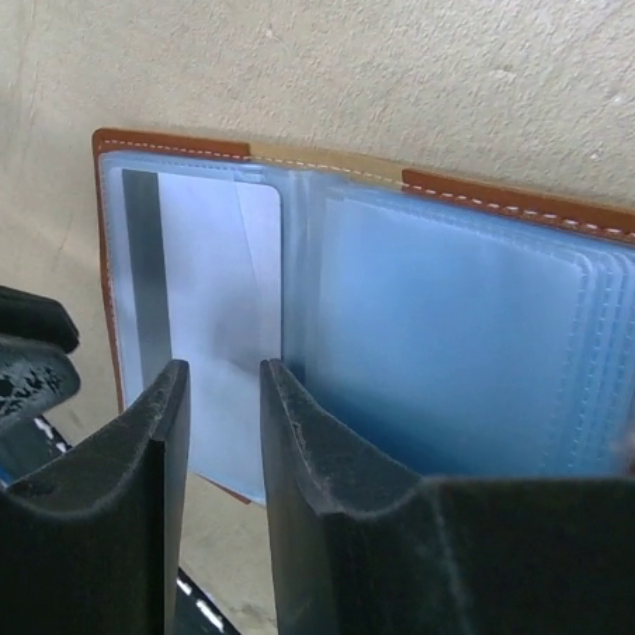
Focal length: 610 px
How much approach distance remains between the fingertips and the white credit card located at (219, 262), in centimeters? 2.3
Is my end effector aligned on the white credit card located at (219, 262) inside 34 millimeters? Yes.
